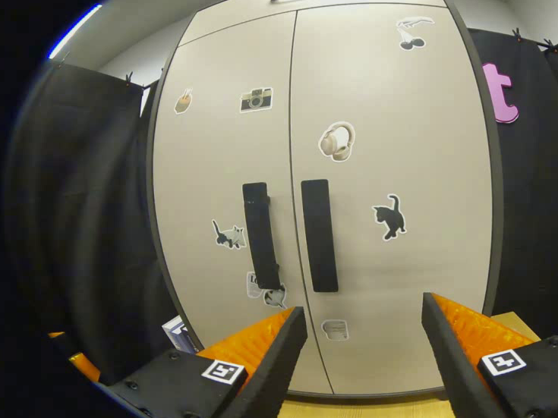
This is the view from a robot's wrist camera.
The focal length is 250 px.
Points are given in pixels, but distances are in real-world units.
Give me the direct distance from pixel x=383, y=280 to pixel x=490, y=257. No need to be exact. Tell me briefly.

Around 16 cm, point to point.

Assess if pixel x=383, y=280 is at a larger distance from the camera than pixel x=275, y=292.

no

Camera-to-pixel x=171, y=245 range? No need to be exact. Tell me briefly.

Maybe 41 cm.

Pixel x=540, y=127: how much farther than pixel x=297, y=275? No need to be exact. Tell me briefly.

by 12 cm

